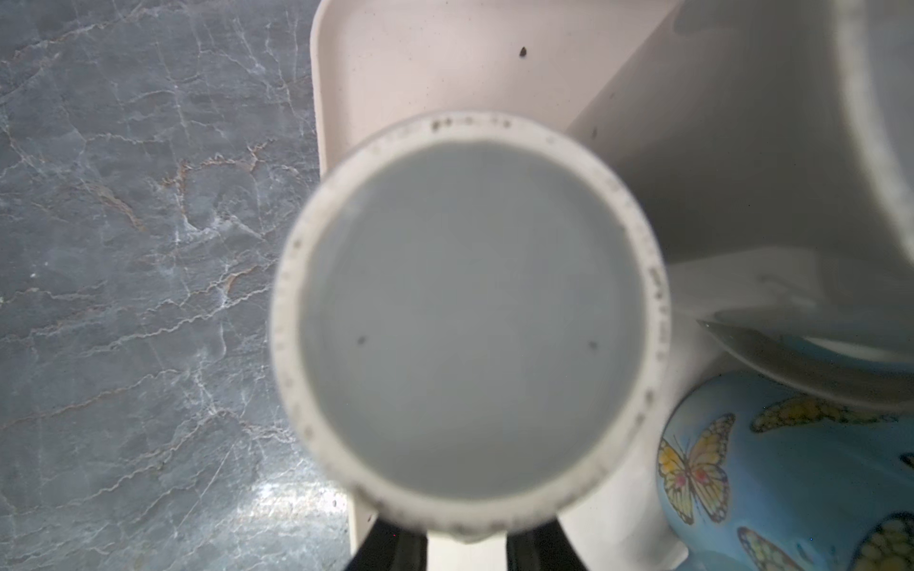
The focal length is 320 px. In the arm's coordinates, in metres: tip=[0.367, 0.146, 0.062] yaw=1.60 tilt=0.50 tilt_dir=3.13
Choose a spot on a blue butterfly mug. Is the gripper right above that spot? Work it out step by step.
Blue butterfly mug: at (772, 469)
Where the gripper would land: (461, 397)
Offset right in the picture ≈ 0.098 m
Offset up in the picture ≈ -0.008 m
Picture right, in the arm's axes = (cos(yaw), sin(yaw)) = (cos(1.60), sin(1.60)) = (-0.029, 1.000)
Picture up, in the arm's axes = (-sin(yaw), cos(yaw)) = (-1.000, -0.029)
Move = offset right * picture right + offset up * picture up = 0.098 * (-0.029, 1.000) + (-0.008) * (-1.000, -0.029) = (0.005, 0.098) m
Goal = tip + move = (0.367, 0.146) + (0.005, 0.098) = (0.372, 0.244) m
Distance to move = sqrt(0.005^2 + 0.098^2) = 0.098 m
Lined up (within 0.02 m)? 0.098 >= 0.02, so no
